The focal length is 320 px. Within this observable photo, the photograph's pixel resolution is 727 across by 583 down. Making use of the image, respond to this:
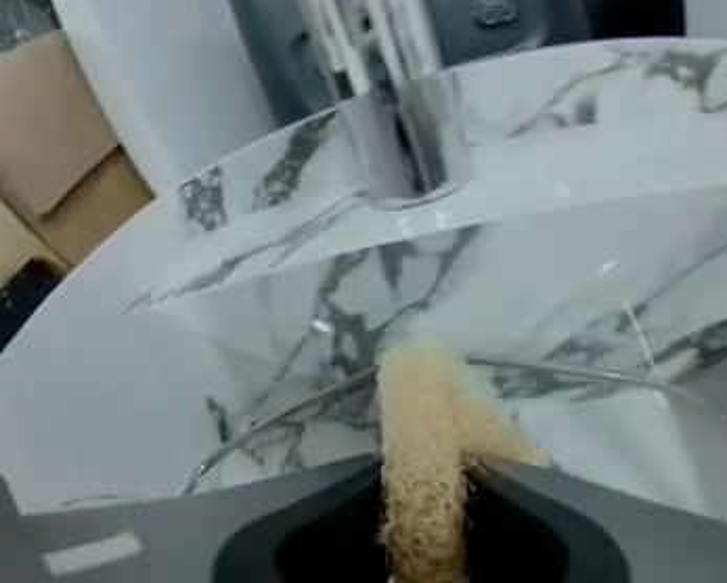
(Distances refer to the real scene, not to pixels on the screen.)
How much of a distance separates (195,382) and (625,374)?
28.0cm

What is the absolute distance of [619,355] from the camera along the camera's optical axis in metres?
0.12

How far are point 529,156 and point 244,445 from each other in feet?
0.91

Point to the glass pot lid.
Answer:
(707, 481)

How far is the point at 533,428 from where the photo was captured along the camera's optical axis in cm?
14.8

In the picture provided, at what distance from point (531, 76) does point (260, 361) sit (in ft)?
0.69

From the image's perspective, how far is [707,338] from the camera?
9.7cm

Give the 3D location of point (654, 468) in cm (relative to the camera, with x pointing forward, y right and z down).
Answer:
(10.1, 14.0, 9.0)

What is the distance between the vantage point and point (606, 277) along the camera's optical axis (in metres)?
0.09

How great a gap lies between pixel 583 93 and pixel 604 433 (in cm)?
17.8

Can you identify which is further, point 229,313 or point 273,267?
point 229,313

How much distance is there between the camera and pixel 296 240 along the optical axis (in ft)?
0.47

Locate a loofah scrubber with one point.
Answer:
(417,451)

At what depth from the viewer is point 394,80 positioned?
98 mm

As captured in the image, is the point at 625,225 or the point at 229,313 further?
the point at 229,313

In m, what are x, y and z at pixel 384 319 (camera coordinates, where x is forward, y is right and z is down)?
(0.135, 0.009, 0.012)

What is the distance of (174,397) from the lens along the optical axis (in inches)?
8.46

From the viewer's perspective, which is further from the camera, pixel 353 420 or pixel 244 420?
pixel 244 420

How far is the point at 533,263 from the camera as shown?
99 millimetres
